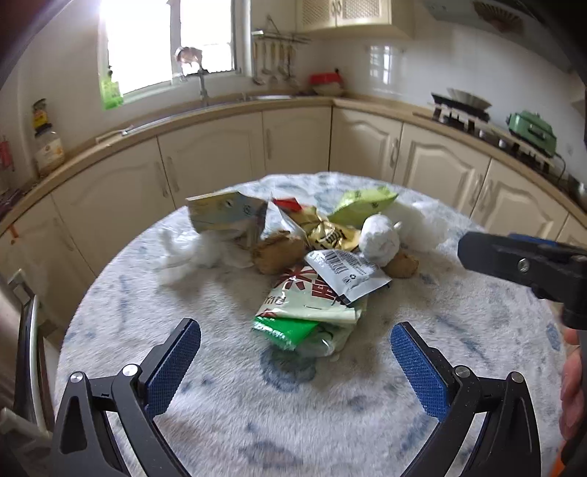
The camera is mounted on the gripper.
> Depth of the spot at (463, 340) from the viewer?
15.1 cm.
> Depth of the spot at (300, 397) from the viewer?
13.1 cm.
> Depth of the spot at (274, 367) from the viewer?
14.8 cm.
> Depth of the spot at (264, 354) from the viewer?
15.5 cm.
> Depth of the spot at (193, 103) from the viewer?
97.7 cm.
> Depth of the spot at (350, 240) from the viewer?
21.6 cm.
